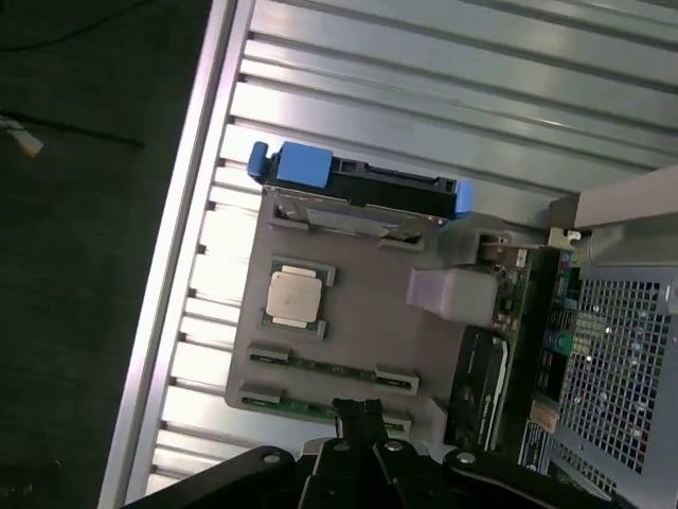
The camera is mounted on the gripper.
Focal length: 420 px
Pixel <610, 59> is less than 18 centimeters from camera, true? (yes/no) No.
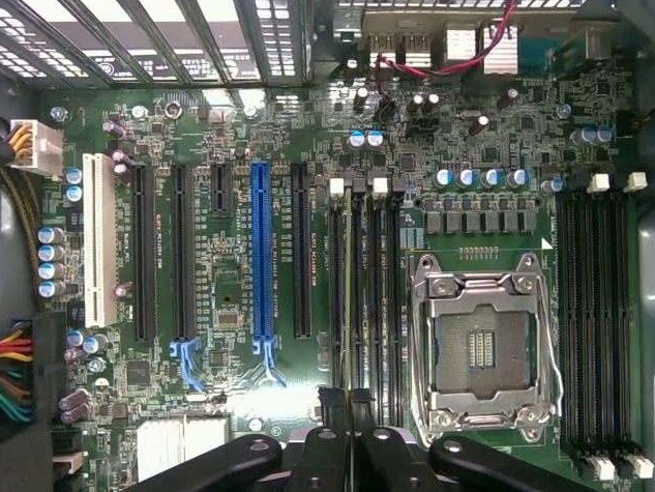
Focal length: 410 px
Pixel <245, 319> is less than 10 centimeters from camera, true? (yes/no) No.
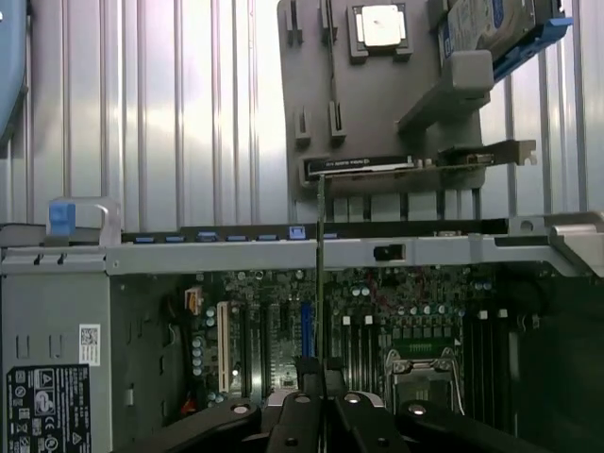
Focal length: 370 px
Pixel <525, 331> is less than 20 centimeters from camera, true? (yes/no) No.
